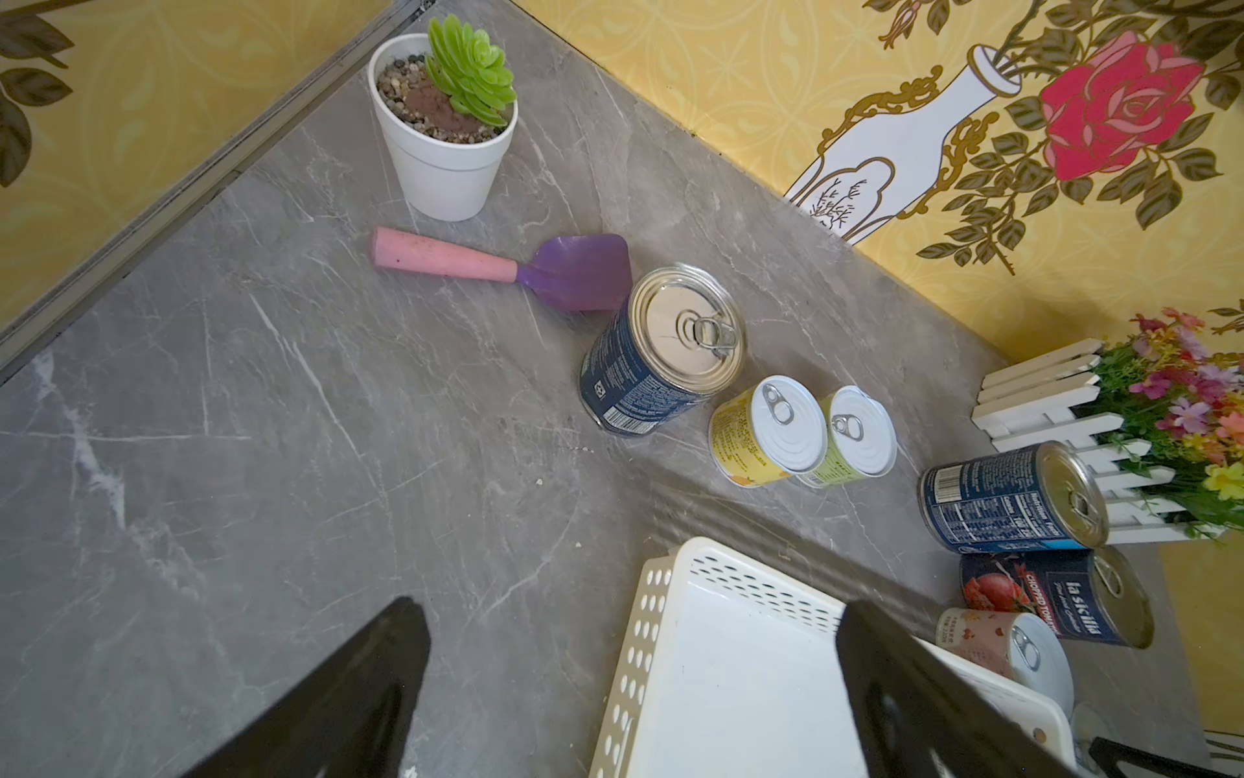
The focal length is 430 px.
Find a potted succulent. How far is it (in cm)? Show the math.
Position in the image: (442, 79)
Edges: (385, 140), (515, 97)
Size in the image = sqrt((515 - 385)^2 + (140 - 97)^2) = 137 px
True size: about 8.9 cm
Distance = focal length * true size / size in the image = 430 * 8.9 / 137 = 27.9 cm
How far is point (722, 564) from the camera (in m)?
0.280
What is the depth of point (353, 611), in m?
0.250
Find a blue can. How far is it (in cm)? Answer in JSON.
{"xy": [1017, 500], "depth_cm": 37.8}
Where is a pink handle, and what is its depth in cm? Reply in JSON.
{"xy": [399, 249], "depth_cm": 29.9}
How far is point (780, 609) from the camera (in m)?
0.332
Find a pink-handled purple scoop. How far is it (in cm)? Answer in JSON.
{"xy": [576, 273], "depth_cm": 37.4}
